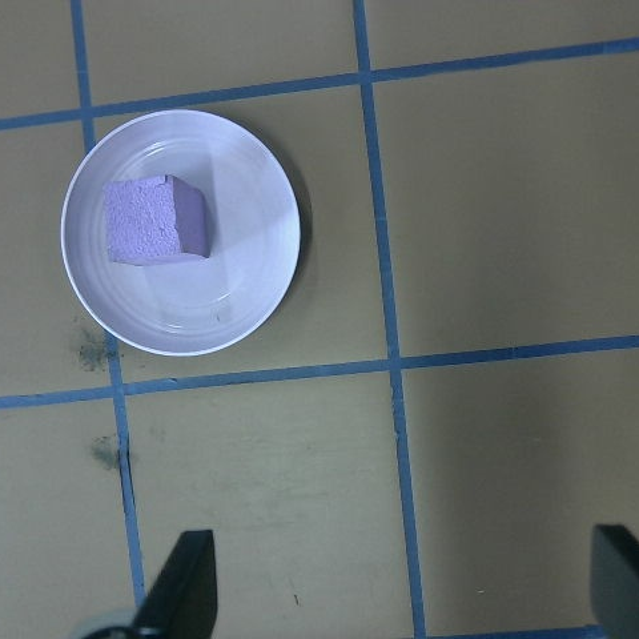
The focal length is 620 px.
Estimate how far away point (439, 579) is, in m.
0.518
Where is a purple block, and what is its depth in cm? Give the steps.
Pixel: (153, 213)
Endpoints: (106, 223), (203, 216)
Span in the image = sqrt((203 - 106)^2 + (223 - 216)^2) = 97 px
Physical span ≈ 7.6 cm
Distance from the camera = focal length * physical span / span in the image = 620 * 7.6 / 97 = 48.6 cm
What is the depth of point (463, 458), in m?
0.514
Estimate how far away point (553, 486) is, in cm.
50.9
